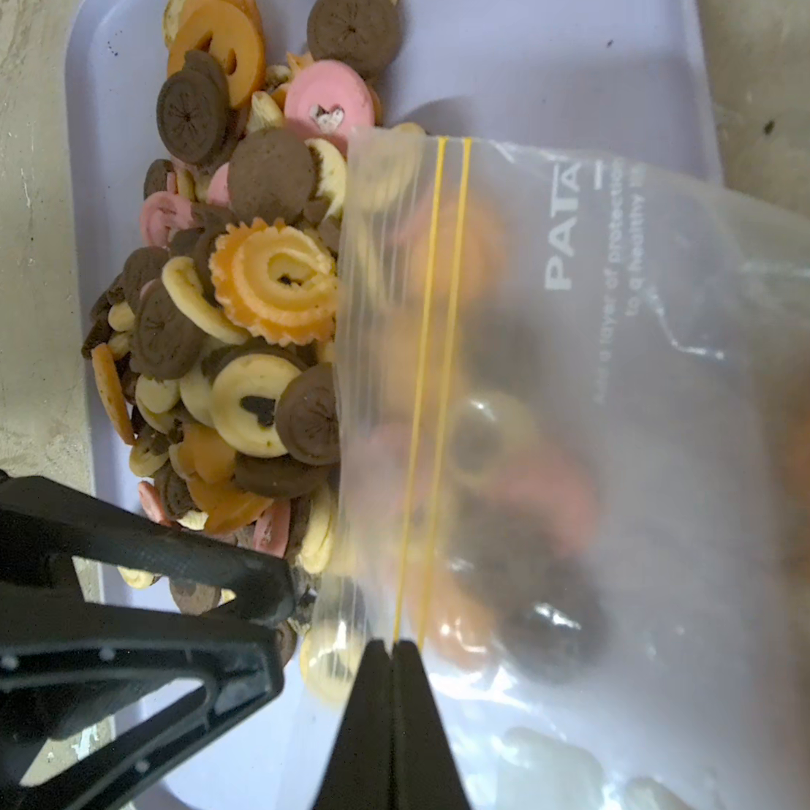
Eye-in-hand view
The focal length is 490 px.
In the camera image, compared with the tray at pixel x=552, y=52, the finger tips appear lower.
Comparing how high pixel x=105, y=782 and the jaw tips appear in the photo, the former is lower.
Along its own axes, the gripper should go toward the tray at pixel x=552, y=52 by 0.047 metres to the right and 0.106 metres up.
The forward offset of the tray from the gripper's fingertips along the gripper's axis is 0.107 metres.
